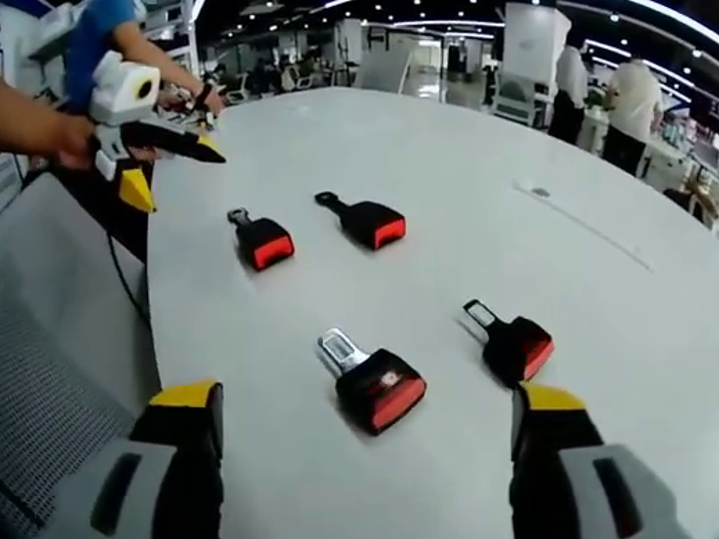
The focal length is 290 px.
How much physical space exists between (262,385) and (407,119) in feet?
2.87

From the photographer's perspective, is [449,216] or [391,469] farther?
[449,216]

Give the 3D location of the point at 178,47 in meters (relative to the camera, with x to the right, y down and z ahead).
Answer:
(-1.319, -1.595, 1.344)

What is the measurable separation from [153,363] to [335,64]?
6.38 meters

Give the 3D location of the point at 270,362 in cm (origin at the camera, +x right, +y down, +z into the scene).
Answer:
(-7.1, 7.6, 22.1)

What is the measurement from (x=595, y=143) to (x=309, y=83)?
5039 millimetres

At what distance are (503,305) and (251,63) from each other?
6.92 metres

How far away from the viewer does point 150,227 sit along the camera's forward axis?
38.9cm

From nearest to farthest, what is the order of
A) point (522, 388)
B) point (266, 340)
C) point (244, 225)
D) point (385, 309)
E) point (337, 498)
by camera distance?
1. point (522, 388)
2. point (337, 498)
3. point (266, 340)
4. point (385, 309)
5. point (244, 225)

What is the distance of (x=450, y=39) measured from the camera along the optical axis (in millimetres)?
4461

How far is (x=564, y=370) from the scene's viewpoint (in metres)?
0.20

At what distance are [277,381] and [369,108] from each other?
3.413 ft

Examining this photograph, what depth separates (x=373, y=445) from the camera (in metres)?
0.17

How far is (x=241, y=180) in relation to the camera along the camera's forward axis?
0.49 metres

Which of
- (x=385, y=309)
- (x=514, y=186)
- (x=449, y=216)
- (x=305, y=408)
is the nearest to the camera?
(x=305, y=408)

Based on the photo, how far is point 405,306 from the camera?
264mm

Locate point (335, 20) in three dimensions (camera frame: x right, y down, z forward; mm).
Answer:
(-507, -5512, 4718)

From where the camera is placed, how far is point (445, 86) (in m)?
4.58

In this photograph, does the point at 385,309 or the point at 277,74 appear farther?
the point at 277,74

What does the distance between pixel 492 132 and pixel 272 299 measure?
0.83m

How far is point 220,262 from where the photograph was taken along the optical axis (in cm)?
31.7

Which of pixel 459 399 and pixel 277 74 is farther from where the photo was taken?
pixel 277 74

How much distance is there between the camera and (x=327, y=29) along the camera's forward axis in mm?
4887
